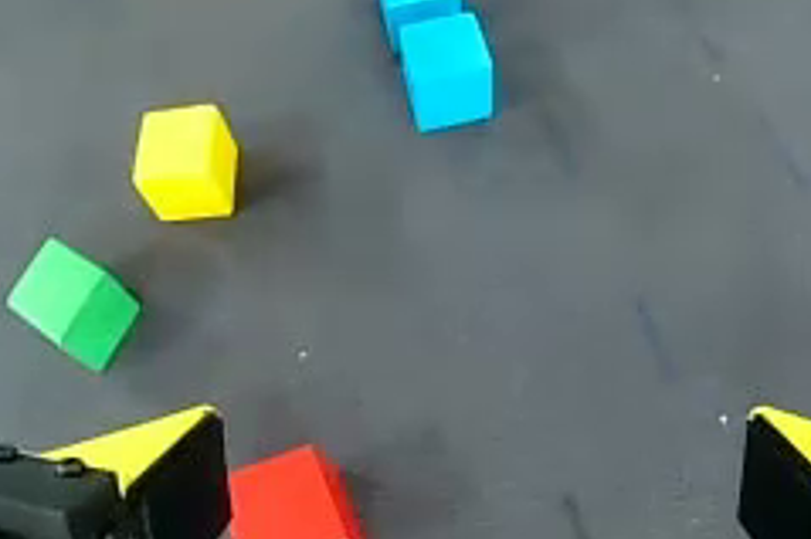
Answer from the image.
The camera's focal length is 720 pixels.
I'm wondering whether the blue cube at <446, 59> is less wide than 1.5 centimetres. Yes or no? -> no
